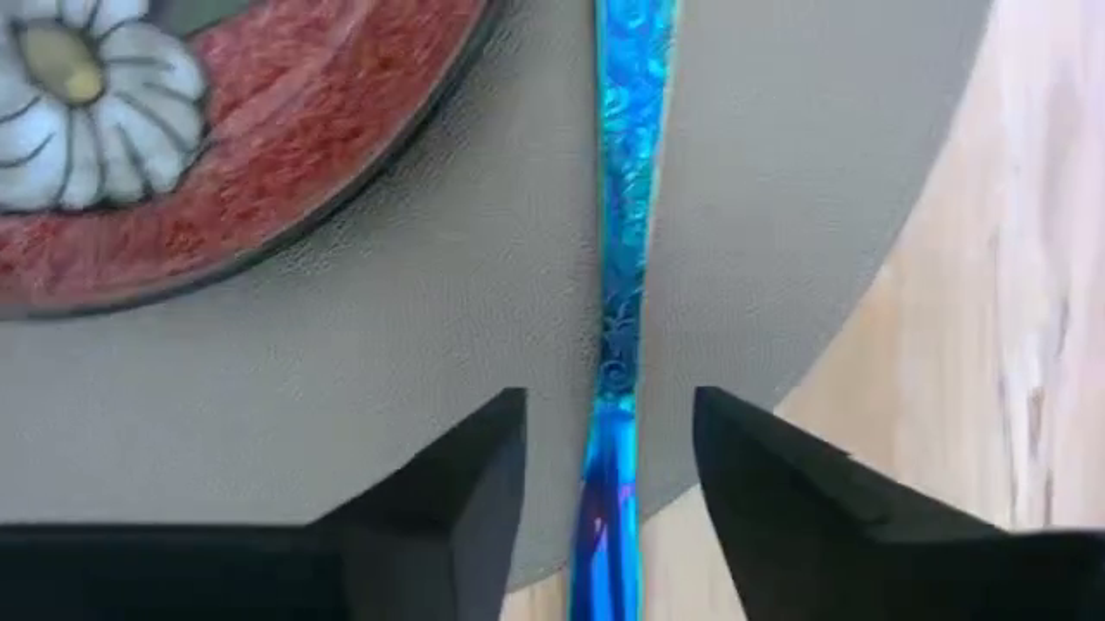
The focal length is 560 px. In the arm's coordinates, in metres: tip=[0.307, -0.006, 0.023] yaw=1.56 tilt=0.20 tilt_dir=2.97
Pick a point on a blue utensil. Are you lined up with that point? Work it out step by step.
Blue utensil: at (617, 328)
Going straight down, the gripper lands at: (594, 370)
Error right in the image ≈ 0.005 m
Error up in the image ≈ 0.010 m
Image right, in the arm's axes = (cos(yaw), sin(yaw)) = (cos(1.56), sin(1.56)) = (0.011, 1.000)
Image up, in the arm's axes = (-sin(yaw), cos(yaw)) = (-1.000, 0.011)
Move = error right · image right + error up · image up = 0.005 · (0.011, 1.000) + 0.010 · (-1.000, 0.011) = (-0.010, 0.005) m
Goal = tip + move = (0.307, -0.006) + (-0.010, 0.005) = (0.297, -0.001) m
Distance to move = √((-0.010)² + 0.005²) = 0.011 m
Lined up (within 0.02 m)? 0.011 < 0.02, so yes
